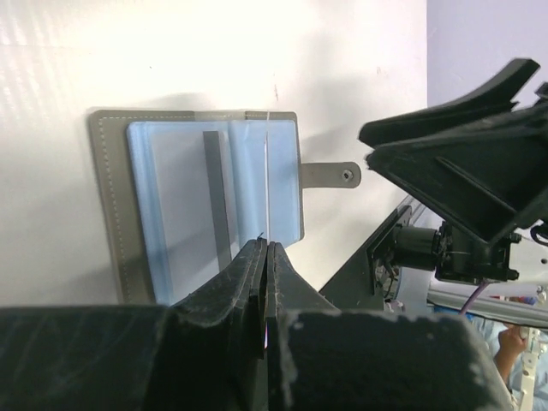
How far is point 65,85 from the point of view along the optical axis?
0.449ft

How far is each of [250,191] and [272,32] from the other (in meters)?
0.12

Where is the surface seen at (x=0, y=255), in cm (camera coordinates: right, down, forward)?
(-10.3, 1.7, 12.3)

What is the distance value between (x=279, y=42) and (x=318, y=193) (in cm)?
13.6

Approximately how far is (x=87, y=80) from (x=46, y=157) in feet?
0.12

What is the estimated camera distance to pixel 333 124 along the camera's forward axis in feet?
1.10

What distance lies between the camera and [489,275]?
40.9 cm

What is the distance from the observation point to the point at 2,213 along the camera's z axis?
0.12 metres

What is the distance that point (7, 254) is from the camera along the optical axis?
0.12 metres

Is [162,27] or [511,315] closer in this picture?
[162,27]

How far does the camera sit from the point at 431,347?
3.1cm

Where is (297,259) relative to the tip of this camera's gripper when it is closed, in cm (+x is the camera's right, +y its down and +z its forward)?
(2.2, 2.9, 14.8)

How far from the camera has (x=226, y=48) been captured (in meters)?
0.21

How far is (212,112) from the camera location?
20.4 centimetres

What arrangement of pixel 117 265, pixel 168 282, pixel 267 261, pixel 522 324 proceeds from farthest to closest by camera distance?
pixel 522 324 → pixel 168 282 → pixel 117 265 → pixel 267 261

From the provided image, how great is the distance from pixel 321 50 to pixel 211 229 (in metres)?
0.20

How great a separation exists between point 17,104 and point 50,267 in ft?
0.21

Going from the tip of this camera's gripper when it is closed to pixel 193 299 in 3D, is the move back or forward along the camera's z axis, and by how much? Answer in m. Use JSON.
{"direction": "back", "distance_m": 0.068}

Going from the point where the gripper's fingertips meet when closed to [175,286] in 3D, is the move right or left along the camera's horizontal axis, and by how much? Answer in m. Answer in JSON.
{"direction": "left", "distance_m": 0.051}

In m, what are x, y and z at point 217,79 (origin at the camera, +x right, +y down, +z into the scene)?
(-0.037, -0.080, 0.205)

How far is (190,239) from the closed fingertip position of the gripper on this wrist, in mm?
60

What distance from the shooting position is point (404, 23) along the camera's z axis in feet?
1.64

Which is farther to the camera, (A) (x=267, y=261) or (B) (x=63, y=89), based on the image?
(B) (x=63, y=89)

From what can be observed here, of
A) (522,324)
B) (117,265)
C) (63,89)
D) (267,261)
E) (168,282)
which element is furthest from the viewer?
(522,324)

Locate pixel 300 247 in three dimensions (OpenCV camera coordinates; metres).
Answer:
(0.021, 0.035, 0.302)

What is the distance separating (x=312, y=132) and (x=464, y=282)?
30.0 centimetres
